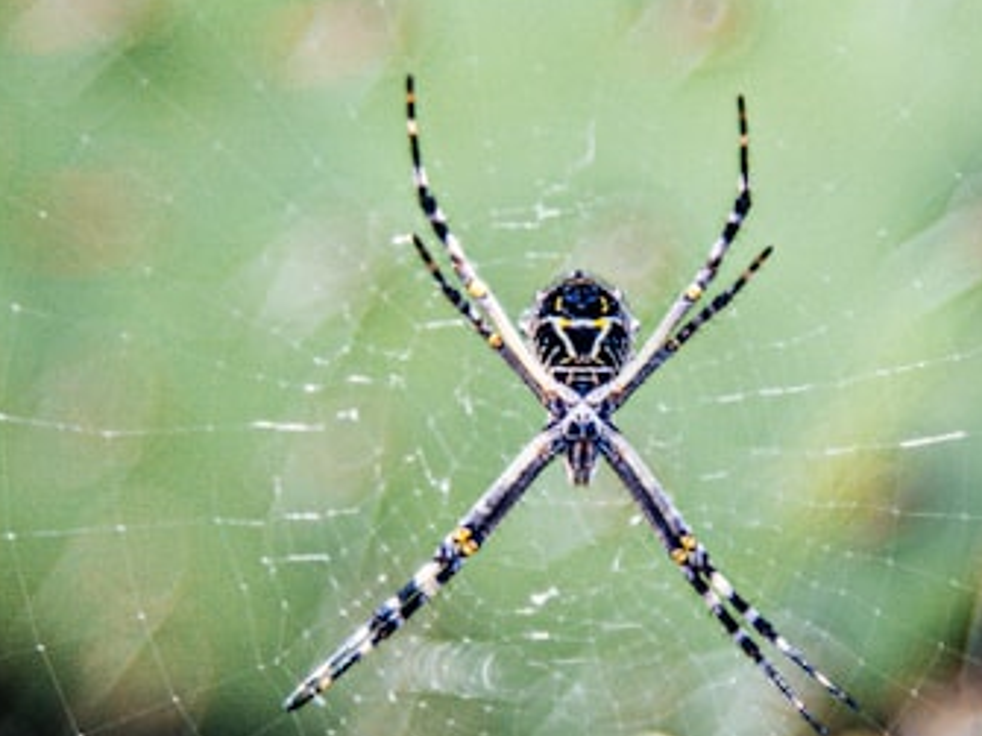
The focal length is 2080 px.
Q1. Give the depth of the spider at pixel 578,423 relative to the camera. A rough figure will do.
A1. 14 cm

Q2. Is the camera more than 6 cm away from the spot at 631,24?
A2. yep

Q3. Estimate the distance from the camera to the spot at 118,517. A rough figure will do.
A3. 9 cm

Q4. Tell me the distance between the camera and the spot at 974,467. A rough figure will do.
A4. 9 cm

